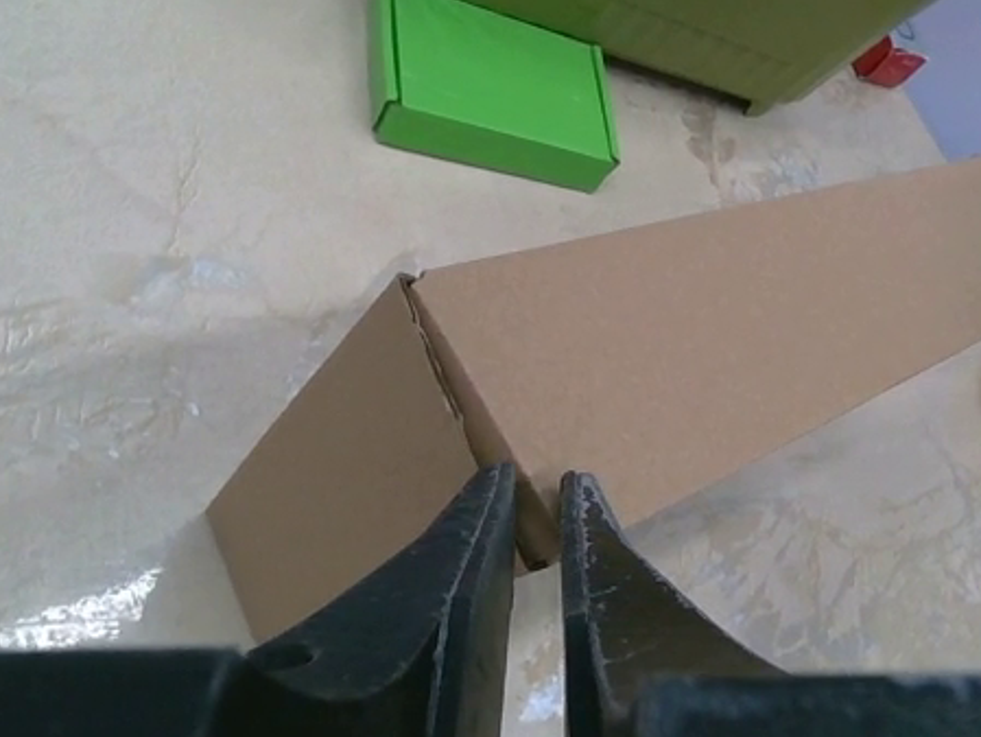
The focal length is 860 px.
[request] If I'm looking through this camera, how far away is the small green box at 477,88?
A. 41.6 cm B. 83.5 cm C. 29.4 cm D. 59.0 cm
[reply] A. 41.6 cm
[request] longest dimension the small green box at 477,88
A. 13.1 cm B. 25.4 cm
[reply] A. 13.1 cm
